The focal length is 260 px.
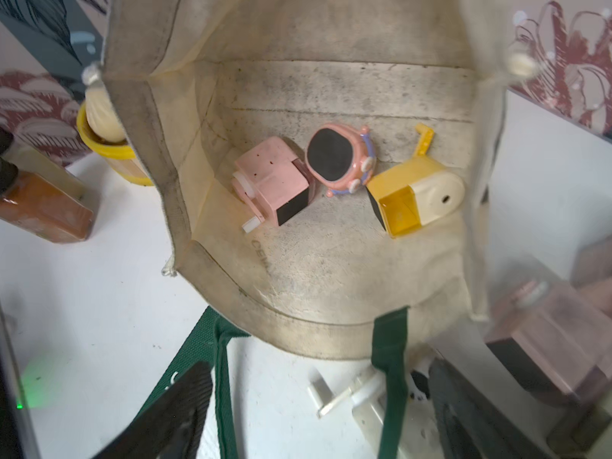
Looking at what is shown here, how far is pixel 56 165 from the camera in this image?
0.331m

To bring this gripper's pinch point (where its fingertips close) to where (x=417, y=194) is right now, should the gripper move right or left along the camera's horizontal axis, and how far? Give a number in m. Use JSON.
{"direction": "right", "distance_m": 0.104}

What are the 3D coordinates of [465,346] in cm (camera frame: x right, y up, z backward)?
(15.8, -10.8, -24.6)

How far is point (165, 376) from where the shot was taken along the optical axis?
259 millimetres

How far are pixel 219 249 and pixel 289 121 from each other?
0.188m

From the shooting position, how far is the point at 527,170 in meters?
0.324

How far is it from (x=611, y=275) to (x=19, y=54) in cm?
69.3

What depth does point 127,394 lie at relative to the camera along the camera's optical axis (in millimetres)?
261

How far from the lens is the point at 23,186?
27.8 centimetres

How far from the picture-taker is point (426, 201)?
0.250 meters

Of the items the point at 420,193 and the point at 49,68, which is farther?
the point at 49,68

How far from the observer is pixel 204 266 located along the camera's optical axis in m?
0.210

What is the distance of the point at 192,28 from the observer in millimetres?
155

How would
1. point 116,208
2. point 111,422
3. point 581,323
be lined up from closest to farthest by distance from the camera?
point 581,323, point 111,422, point 116,208

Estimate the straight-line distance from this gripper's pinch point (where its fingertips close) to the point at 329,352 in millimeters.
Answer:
162

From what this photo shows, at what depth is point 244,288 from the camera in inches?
9.76

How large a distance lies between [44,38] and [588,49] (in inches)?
29.08

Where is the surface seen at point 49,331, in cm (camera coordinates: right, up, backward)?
(-27.7, -10.2, -29.7)

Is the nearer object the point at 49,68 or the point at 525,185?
the point at 525,185

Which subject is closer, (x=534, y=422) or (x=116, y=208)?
(x=534, y=422)

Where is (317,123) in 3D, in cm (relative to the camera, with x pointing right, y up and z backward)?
(1.6, 12.6, -32.8)

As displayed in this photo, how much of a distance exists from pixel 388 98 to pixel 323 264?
7.55 inches

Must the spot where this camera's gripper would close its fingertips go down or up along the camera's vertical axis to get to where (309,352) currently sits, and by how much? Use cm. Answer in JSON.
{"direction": "down", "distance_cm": 6.2}

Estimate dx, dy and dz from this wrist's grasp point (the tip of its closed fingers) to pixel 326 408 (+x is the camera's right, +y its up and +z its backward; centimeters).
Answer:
(1.3, -10.3, -14.1)

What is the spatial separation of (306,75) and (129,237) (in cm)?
28.8

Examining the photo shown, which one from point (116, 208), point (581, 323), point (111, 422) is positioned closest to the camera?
point (581, 323)

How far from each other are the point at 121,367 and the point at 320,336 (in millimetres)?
204
